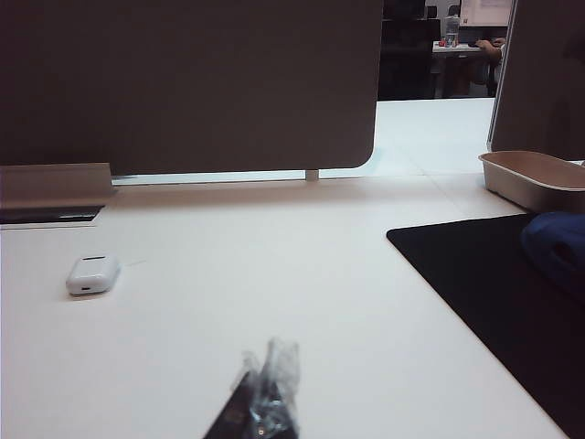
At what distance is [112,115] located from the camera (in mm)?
640

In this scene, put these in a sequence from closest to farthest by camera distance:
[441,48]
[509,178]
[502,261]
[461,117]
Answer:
[502,261] < [509,178] < [461,117] < [441,48]

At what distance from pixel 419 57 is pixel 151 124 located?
265.2 centimetres

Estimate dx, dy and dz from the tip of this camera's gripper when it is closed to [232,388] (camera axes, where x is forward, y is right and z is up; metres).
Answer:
(0.214, -0.039, -0.089)

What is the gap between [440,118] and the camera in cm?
114.9

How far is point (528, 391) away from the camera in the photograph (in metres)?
0.302

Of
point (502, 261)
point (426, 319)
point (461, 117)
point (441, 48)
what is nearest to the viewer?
point (426, 319)

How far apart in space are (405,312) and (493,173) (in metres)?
0.356

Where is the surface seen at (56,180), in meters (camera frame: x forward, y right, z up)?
(0.644, -0.372, 0.058)

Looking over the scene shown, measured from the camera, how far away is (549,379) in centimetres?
31.1

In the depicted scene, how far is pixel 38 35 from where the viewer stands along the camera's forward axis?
584 mm

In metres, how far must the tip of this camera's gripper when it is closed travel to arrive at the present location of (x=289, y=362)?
0.248

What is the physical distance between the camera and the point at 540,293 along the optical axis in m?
0.407

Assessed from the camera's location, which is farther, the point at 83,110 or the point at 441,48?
the point at 441,48

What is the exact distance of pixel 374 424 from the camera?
28.0 centimetres

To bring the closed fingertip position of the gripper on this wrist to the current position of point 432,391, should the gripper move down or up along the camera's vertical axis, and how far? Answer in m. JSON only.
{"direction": "down", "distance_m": 0.089}

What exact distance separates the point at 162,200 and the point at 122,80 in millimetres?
185

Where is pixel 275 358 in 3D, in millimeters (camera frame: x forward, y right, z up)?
(336, -18, -114)

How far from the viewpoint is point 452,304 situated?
39.6 centimetres

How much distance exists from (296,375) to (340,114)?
45.4 centimetres

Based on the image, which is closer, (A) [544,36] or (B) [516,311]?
(B) [516,311]

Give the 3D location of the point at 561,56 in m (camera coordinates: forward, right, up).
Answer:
(0.631, 0.400, 0.245)

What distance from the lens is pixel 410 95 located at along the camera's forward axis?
9.838 ft

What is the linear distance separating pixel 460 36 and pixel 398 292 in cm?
351.0

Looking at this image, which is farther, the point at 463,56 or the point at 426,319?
the point at 463,56

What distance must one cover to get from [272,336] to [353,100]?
428 mm

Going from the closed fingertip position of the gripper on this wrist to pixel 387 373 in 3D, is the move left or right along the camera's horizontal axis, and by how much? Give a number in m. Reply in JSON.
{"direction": "right", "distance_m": 0.077}
